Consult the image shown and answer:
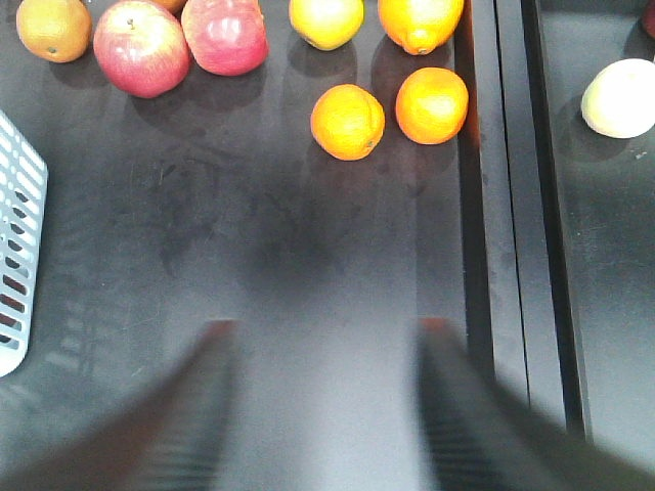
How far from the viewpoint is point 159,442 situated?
76mm

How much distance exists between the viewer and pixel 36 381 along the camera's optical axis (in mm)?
461

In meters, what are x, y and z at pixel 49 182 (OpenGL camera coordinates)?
(-0.295, 0.050, -0.538)

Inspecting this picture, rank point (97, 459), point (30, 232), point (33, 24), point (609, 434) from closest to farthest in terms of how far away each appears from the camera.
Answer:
point (97, 459), point (609, 434), point (30, 232), point (33, 24)

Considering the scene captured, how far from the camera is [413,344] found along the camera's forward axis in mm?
475

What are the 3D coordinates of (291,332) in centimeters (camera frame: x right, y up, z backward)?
(-3.8, -9.6, -47.9)

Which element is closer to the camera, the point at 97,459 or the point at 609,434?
the point at 97,459

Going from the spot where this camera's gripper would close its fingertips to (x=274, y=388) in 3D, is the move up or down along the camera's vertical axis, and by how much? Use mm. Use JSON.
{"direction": "down", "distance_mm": 112}

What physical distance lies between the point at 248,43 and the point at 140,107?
0.480ft

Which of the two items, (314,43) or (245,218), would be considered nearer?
(245,218)

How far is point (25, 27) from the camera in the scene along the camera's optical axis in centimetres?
54.8

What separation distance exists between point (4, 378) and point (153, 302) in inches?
5.56

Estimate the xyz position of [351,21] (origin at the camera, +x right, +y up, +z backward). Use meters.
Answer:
(0.021, 0.225, -0.555)

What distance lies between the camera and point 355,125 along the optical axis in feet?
1.617

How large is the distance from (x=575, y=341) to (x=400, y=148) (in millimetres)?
252

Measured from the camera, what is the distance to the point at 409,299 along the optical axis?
0.491m

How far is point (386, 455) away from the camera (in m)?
0.440

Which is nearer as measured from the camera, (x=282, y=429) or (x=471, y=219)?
(x=282, y=429)

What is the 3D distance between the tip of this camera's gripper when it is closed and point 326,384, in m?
0.358

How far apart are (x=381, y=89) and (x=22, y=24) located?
15.48 inches

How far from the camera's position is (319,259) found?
0.506m

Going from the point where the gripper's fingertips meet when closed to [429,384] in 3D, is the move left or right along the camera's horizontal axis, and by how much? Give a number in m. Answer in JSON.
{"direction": "right", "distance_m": 0.023}

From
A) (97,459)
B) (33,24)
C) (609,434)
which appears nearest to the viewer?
(97,459)

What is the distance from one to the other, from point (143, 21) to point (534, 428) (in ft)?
1.785

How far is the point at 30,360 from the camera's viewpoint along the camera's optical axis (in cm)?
46.7

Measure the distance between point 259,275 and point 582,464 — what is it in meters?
0.447

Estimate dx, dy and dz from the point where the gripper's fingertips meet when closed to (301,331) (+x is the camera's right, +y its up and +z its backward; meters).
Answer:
(-0.028, -0.065, -0.359)
